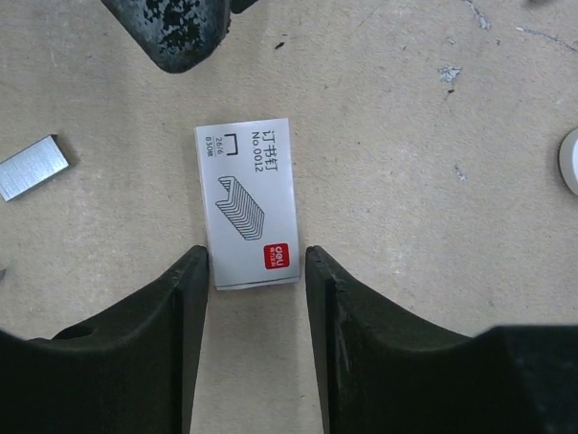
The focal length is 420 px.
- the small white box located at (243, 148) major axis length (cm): 5.5
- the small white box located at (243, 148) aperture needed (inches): 1.2
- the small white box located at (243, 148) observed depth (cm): 13.5
